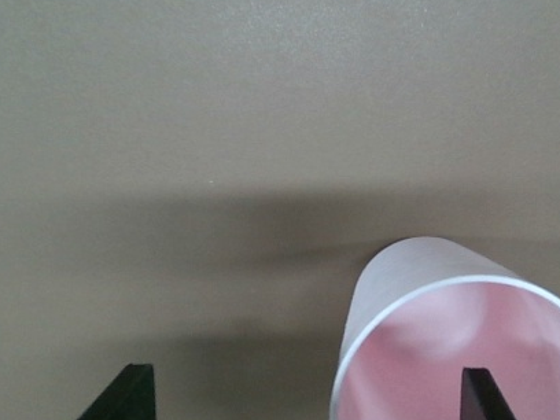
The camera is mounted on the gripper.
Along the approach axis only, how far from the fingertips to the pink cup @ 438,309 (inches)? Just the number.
2.1
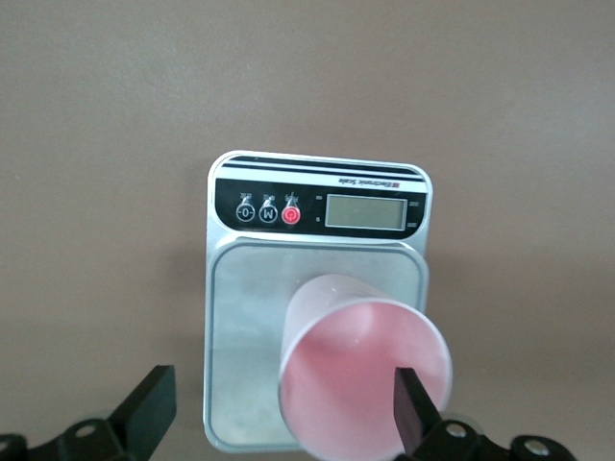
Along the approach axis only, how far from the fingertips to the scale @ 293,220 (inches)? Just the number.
3.4
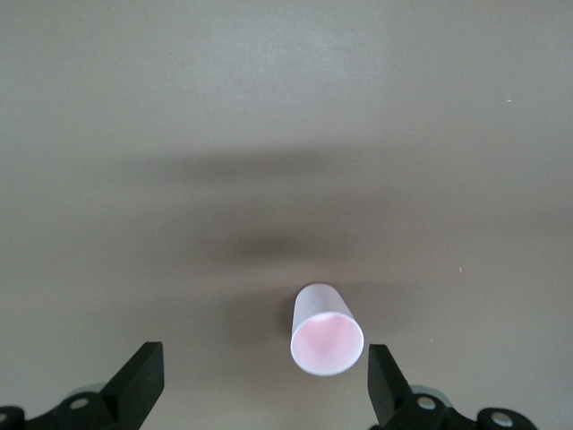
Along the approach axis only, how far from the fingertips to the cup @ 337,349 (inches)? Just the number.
8.3
